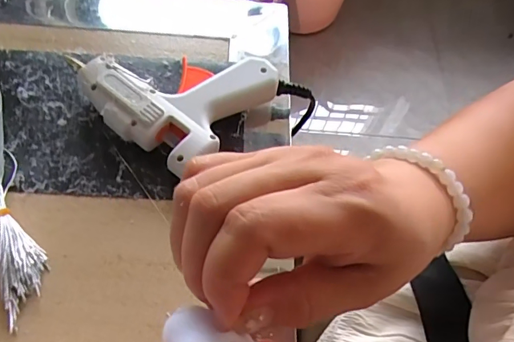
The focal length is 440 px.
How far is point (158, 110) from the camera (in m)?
0.315
